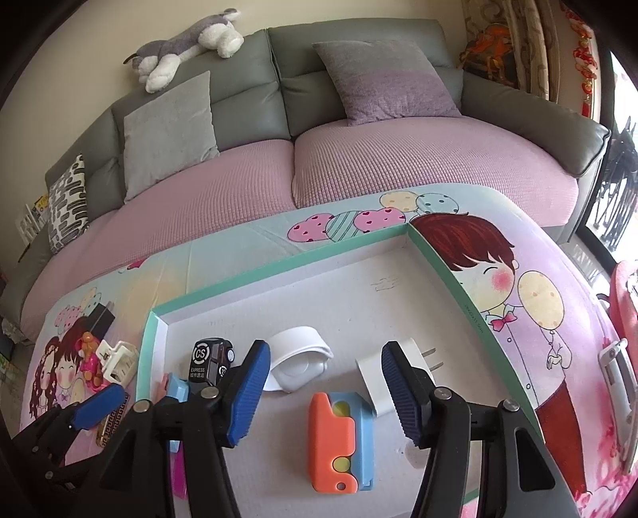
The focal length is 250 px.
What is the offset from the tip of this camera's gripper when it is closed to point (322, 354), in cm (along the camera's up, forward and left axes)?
(-1.6, 4.2, 0.2)

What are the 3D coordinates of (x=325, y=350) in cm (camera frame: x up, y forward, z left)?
(-4.8, 16.7, -0.1)

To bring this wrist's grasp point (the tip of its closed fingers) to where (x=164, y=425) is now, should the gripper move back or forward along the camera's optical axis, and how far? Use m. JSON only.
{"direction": "back", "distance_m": 0.071}

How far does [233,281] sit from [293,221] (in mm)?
134

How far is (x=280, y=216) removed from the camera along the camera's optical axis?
34.4 centimetres

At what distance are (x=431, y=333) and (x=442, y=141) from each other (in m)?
0.482

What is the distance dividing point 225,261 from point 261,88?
79.6 centimetres

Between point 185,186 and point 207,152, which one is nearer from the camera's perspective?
point 185,186

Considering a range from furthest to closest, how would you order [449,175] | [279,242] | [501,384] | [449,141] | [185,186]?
[185,186], [449,141], [449,175], [279,242], [501,384]

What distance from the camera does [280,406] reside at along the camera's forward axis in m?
0.168

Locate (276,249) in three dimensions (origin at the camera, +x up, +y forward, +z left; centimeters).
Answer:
(3.8, 28.6, 5.5)

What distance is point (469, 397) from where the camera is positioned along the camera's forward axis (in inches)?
5.58

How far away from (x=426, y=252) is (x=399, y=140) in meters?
0.385

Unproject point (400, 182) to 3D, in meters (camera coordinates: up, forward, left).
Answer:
(0.169, 0.382, -0.132)

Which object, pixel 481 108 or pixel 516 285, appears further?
pixel 481 108

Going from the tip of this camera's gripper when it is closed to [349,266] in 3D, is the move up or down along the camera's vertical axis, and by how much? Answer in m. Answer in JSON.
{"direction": "up", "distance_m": 0.051}

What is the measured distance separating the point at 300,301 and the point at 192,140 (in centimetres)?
72.9

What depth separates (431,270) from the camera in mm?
209

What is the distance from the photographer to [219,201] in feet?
1.434

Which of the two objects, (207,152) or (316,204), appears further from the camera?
(207,152)

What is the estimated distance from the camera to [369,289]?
0.725ft

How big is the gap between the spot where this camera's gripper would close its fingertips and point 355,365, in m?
0.061

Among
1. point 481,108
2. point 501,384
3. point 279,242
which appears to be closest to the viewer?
point 501,384

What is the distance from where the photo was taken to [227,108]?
0.671m

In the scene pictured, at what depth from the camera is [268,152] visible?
613 millimetres

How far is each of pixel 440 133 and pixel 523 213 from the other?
350 mm

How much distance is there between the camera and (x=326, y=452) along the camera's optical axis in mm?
123
